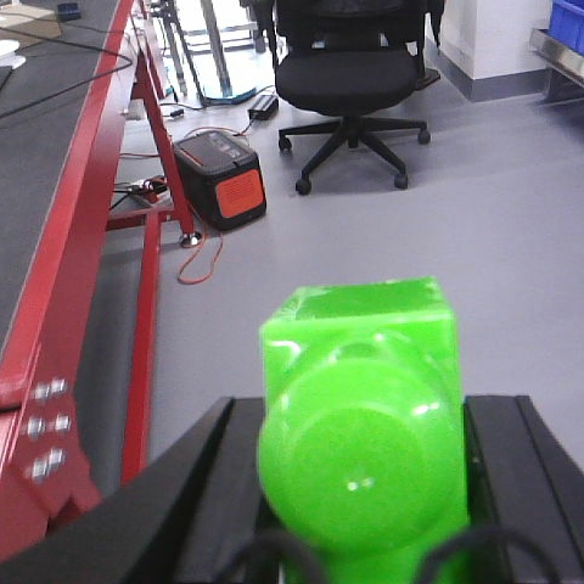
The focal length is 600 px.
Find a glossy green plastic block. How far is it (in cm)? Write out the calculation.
Pixel: (354, 353)
Opposite edges: (259, 439), (464, 428)
Apparent size = sqrt((464 - 259)**2 + (439 - 428)**2) = 205 px
Physical size ~ 3.0 cm
Depth = focal length * physical size / apparent size = 600 * 3.0 / 205 = 8.8 cm
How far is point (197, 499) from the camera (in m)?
0.09
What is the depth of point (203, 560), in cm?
7.8
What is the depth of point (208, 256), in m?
2.02
